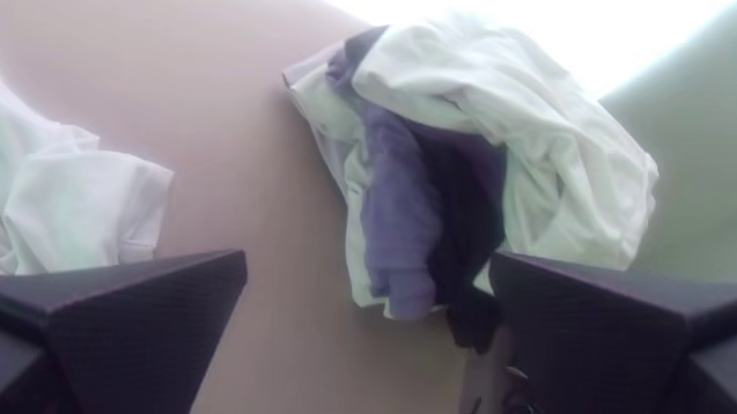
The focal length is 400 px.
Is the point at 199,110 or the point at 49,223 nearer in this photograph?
the point at 49,223

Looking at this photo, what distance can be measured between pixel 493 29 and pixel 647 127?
74.9 cm

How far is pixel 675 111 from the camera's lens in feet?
2.381

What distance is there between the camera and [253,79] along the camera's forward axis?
1.348ft

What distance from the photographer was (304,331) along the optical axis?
344 mm

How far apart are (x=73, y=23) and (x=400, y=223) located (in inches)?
16.36

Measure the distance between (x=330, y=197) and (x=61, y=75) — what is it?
1.040 feet

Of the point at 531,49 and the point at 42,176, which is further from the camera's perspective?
the point at 531,49

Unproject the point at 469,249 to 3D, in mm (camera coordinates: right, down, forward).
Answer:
(79, 34, 306)

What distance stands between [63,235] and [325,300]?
0.235 meters

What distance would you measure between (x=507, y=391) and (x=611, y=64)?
1322 mm

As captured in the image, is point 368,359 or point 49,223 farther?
point 368,359

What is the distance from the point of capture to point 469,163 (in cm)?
31.0

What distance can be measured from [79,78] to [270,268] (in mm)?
277

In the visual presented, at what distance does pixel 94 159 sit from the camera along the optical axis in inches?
9.79

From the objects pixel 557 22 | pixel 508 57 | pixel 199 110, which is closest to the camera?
pixel 508 57

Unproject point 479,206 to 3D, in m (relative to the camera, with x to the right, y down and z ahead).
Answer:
(0.088, 0.001, 0.307)

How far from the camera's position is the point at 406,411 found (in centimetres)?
35.8

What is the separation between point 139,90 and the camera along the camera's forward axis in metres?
0.341

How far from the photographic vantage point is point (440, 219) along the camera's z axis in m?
0.320

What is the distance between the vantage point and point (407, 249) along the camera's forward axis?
310mm

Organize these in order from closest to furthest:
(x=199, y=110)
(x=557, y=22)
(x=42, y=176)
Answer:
(x=42, y=176), (x=199, y=110), (x=557, y=22)

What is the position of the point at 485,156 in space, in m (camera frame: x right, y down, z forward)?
(0.093, -0.039, 0.307)
